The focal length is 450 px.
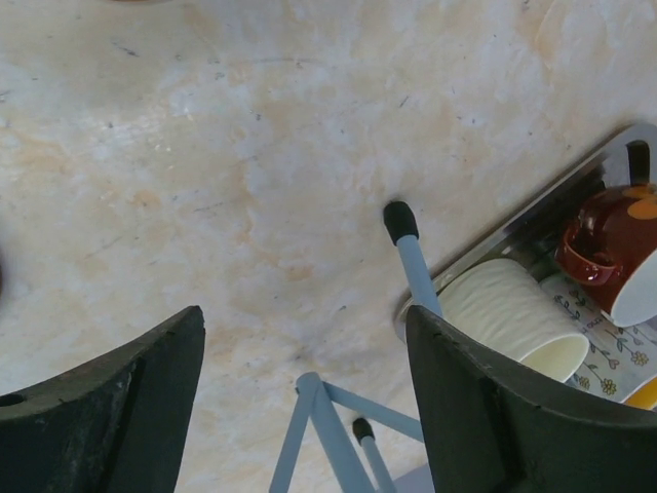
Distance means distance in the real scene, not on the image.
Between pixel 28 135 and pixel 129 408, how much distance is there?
157mm

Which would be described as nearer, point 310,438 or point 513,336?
point 513,336

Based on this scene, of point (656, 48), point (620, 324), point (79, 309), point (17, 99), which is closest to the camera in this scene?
point (17, 99)

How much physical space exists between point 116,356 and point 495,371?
80mm

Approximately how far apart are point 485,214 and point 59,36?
0.287 metres

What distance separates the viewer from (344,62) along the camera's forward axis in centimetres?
22.4

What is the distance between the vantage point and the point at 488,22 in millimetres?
244

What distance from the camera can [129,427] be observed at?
0.276 feet

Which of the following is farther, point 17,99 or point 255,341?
point 255,341

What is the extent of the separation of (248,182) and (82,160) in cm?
8.2

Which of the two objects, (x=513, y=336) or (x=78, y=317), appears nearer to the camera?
(x=78, y=317)

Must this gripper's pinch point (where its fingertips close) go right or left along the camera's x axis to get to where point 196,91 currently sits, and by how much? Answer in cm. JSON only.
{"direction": "left", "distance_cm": 5.3}

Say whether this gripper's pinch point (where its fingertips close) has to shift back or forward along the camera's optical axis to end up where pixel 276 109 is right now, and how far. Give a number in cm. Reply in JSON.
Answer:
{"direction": "forward", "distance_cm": 7.6}

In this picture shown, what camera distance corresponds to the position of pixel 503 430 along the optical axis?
0.074m

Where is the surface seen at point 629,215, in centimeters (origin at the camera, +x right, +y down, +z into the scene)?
(21.8, -2.3, 32.4)

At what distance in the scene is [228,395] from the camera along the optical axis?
34.6 cm

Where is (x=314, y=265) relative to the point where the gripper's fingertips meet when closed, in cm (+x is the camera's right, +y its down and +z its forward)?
(-0.2, -0.9, 15.1)

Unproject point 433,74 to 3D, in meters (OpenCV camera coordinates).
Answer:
(0.059, -0.096, 0.249)

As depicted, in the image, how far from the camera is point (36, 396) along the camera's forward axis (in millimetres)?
72

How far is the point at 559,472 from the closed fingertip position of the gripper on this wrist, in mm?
99

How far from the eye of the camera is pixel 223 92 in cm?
20.9

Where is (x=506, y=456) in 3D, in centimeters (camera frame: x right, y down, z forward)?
(2.9, 3.4, 7.3)

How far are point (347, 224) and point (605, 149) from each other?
20.9 cm

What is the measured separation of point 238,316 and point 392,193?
0.132 meters

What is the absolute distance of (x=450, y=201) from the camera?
31.6 centimetres

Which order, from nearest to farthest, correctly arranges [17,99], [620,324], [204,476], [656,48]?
1. [17,99]
2. [656,48]
3. [620,324]
4. [204,476]

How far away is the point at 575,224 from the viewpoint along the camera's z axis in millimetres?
356
